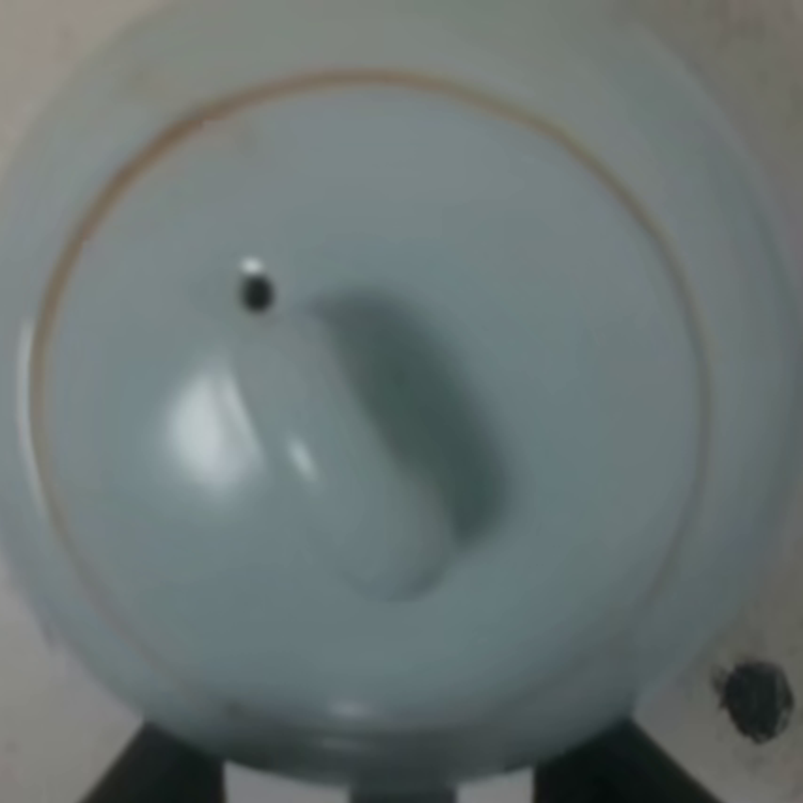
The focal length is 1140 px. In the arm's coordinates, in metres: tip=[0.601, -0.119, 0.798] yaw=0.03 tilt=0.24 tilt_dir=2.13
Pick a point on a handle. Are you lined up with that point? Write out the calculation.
Handle: at (384, 527)
Spot straight below the gripper: (351, 739)
Offset right in the image ≈ 0.004 m
Offset up in the image ≈ 0.033 m
Image right, in the arm's axes = (cos(yaw), sin(yaw)) = (cos(0.03), sin(0.03)) = (1.000, 0.030)
Image up, in the arm's axes = (-sin(yaw), cos(yaw)) = (-0.030, 1.000)
Move = offset right * image right + offset up * image up = 0.004 * (1.000, 0.030) + 0.033 * (-0.030, 1.000) = (0.003, 0.033) m
Target = tip + move = (0.601, -0.119) + (0.003, 0.033) = (0.604, -0.086) m
Length of the move = sqrt(0.003^2 + 0.033^2) = 0.033 m
Lined up (within 0.02 m)? 0.033 >= 0.02, so no
